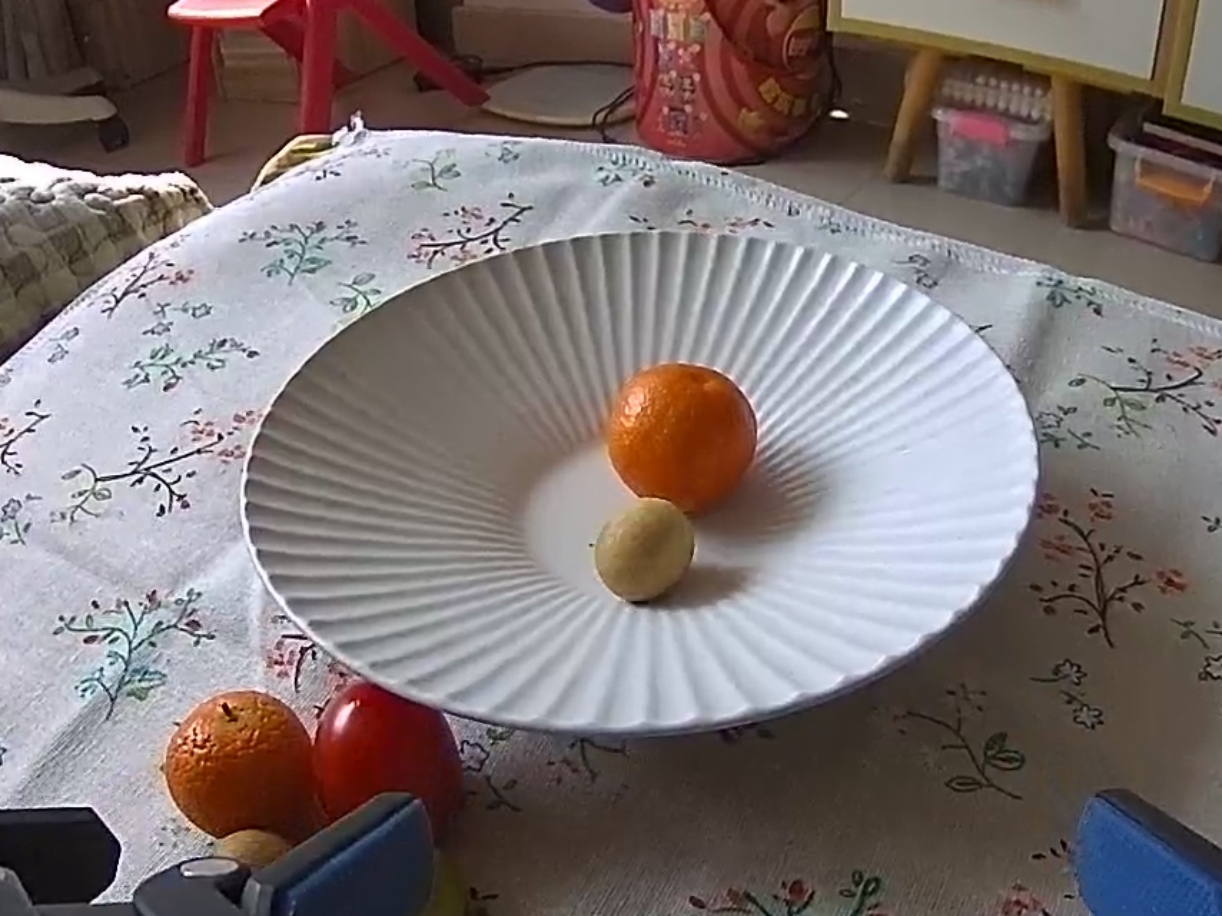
Question: Rotate the picture 90 degrees clockwise. Does the red tomato @ (387,750) end up below or above the mandarin @ (681,437)?
1. above 2. below
Answer: 1

Question: Suppose the image were accidentally flipped top-to-bottom. On which side of centre would the red tomato @ (387,750) then be, left or right?
1. left 2. right
Answer: 1

Question: If this image were a map with north pointing up, which of the red tomato @ (387,750) or the small tan fruit @ (643,548) would lie further north?
1. the small tan fruit 2. the red tomato
Answer: 1

